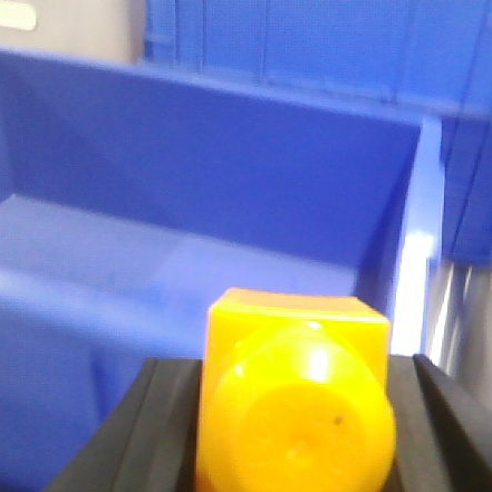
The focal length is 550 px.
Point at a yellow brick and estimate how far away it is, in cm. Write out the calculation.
Pixel: (296, 418)
Edge pixels: (198, 411), (393, 417)
Apparent size = √((393 − 198)² + (417 − 411)²) = 195 px
True size ≈ 3.0 cm
Depth = focal length × true size / apparent size = 550 × 3.0 / 195 = 8.5 cm
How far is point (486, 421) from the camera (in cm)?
9.1
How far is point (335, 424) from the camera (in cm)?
7.8
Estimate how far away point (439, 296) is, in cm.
56.2
